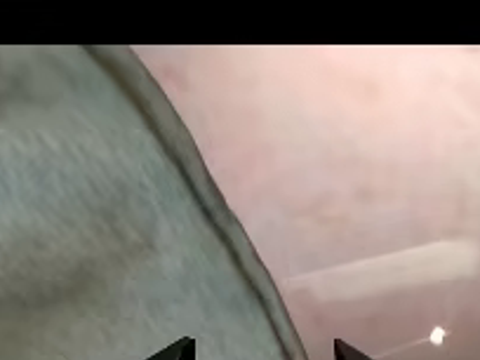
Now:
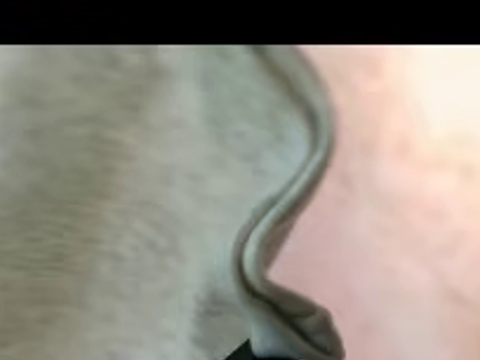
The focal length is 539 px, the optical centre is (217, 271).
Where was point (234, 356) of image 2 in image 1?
on the gripper
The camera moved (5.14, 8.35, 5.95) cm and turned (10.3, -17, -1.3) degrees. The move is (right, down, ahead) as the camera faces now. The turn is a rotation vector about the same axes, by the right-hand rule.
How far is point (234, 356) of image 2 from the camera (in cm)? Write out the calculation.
Match in image 1: it moves with the camera, so can't triangulate
Depth by eye ≈ 14.7 cm
